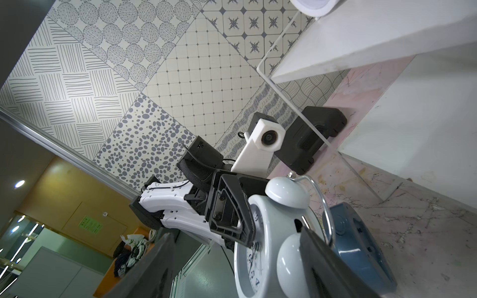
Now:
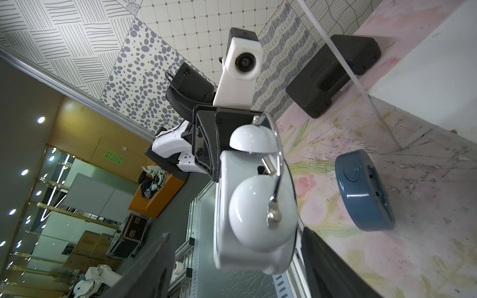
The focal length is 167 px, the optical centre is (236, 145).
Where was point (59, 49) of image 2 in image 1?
[66, 116]
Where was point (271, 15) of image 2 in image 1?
[255, 92]
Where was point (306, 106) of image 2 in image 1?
[291, 164]
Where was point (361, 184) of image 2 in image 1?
[350, 238]
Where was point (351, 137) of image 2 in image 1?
[336, 192]
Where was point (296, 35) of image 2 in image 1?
[276, 106]
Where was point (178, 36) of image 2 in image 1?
[176, 106]
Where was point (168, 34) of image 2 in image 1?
[168, 105]
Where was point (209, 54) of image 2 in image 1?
[202, 121]
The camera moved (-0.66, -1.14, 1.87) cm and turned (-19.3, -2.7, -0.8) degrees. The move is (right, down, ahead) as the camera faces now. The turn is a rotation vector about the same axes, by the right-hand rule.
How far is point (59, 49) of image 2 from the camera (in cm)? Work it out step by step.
In image 1: (66, 116)
Lens distortion: small, but non-square pixels can throw off triangulation
Depth by eye ≈ 53.8 cm
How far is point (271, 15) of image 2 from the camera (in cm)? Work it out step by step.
In image 1: (255, 92)
Lens distortion: small, but non-square pixels can throw off triangulation
Depth by eye ≈ 56.6 cm
